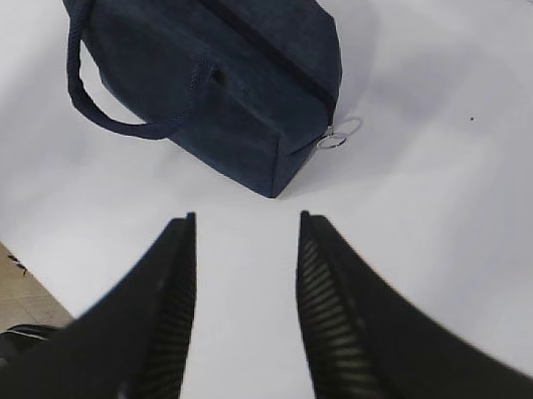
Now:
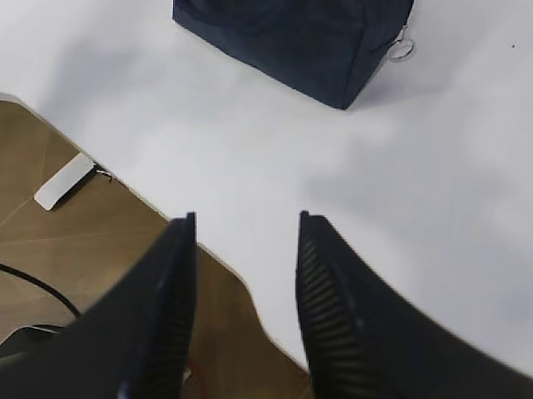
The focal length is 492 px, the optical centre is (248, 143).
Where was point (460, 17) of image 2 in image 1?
[414, 83]
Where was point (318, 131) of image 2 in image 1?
[245, 222]
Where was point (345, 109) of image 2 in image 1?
[275, 197]
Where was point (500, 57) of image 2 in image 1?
[452, 134]
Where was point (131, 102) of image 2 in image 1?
[51, 184]
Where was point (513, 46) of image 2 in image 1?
[468, 121]
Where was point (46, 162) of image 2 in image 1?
hidden
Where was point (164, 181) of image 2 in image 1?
[77, 280]
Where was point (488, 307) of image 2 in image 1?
out of view
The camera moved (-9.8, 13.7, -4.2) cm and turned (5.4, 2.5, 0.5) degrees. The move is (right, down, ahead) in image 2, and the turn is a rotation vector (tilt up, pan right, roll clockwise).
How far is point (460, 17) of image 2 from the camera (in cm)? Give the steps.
Same point in image 1: (414, 83)
Lens distortion: small
Without the rotation = (414, 83) rotated by (-5.4, -2.5, -0.5) degrees = (389, 129)
Parallax in y = 129 − 17 = 112 px
Pixels from centre = 129 − 143 = -14 px
Depth = (focal length × move down − pixels from centre × move ahead) ÷ parallax = (492 × 13.7 − (-14) × (-4.2)) ÷ 112 = (6740.4 − 58.8) ÷ 112 = 6681.6 ÷ 112 = 59.7 cm
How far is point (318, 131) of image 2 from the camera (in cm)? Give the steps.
Same point in image 1: (245, 222)
Lens distortion: small
Without the rotation = (245, 222) rotated by (-5.4, -2.5, -0.5) degrees = (224, 271)
Parallax in y = 271 − 131 = 140 px
Pixels from centre = 271 − 143 = 128 px
Depth = (focal length × move down − pixels from centre × move ahead) ÷ parallax = (492 × 13.7 − 128 × (-4.2)) ÷ 140 = (6740.4 − (-537.6)) ÷ 140 = 7278 ÷ 140 = 52.0 cm
